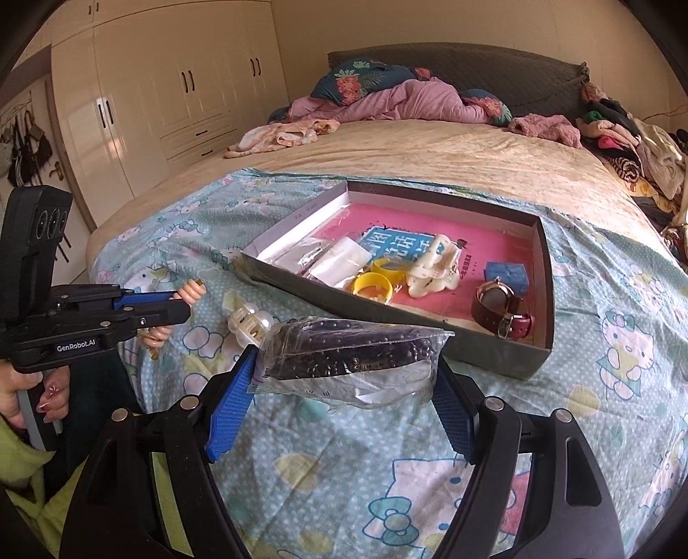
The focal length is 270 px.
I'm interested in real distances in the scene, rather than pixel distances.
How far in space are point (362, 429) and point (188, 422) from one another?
0.435 feet

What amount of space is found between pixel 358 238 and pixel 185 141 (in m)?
2.278

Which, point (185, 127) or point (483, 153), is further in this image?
point (185, 127)

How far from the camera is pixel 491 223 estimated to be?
312 mm

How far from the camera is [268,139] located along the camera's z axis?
1003 millimetres

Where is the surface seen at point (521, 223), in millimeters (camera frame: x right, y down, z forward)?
(240, -78, 287)

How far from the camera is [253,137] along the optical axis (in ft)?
3.360

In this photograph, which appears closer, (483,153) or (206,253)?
(206,253)

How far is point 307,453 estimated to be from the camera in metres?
0.153

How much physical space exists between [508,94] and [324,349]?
6.741 feet

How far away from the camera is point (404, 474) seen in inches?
5.30

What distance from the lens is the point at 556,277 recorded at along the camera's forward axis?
0.232 m

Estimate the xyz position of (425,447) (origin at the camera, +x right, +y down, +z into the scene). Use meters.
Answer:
(0.056, 0.111, 0.146)

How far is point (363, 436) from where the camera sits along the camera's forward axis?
0.522 ft

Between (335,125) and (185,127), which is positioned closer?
(335,125)

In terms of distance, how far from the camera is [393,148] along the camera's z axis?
704mm

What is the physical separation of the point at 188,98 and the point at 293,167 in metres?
1.954

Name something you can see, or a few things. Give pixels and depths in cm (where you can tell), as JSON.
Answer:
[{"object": "sheet", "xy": [327, 465], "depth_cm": 14.6}, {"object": "brown watch", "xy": [501, 310]}]
